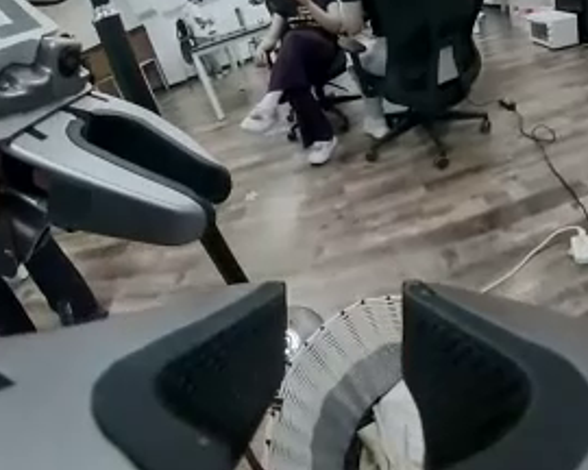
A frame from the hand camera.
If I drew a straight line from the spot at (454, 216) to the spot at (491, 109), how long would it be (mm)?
approx. 930 mm
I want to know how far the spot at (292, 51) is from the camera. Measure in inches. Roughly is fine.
approx. 62 in
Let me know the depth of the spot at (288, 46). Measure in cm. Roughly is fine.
approx. 158 cm
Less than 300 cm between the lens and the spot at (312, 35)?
yes
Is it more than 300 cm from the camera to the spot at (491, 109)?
no
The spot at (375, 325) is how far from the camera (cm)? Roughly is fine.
approx. 62 cm
